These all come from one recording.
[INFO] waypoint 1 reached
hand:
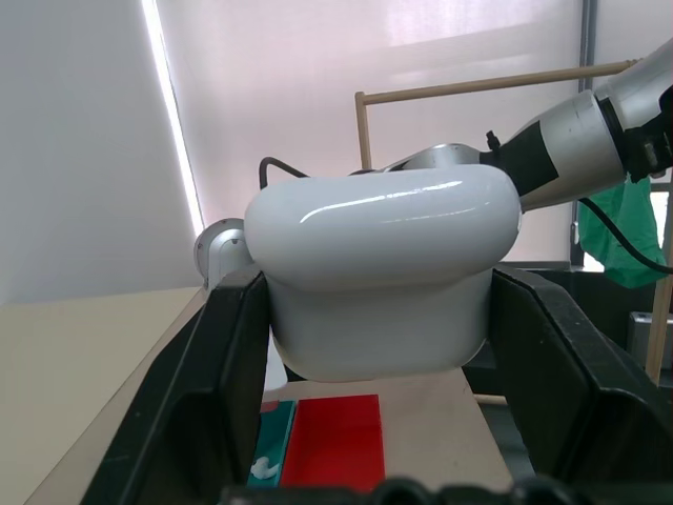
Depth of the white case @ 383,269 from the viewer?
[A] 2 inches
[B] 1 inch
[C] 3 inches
[C] 3 inches

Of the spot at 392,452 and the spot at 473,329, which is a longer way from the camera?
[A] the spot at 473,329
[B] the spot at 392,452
[B] the spot at 392,452

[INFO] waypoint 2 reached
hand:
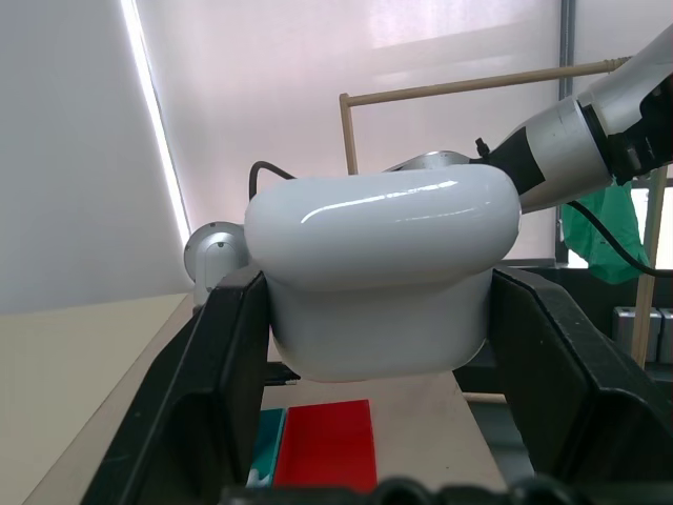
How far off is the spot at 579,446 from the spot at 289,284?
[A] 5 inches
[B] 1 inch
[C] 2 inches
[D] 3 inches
[C] 2 inches

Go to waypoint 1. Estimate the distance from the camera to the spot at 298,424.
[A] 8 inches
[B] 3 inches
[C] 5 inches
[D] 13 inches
[D] 13 inches

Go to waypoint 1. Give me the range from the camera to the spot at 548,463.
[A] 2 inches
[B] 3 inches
[B] 3 inches

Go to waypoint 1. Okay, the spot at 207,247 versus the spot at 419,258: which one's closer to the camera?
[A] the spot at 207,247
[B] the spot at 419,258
[B] the spot at 419,258

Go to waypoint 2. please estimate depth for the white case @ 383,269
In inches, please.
3 inches

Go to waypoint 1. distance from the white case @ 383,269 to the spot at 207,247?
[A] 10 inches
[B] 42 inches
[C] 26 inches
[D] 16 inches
[A] 10 inches

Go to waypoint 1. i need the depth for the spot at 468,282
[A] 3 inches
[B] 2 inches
[A] 3 inches

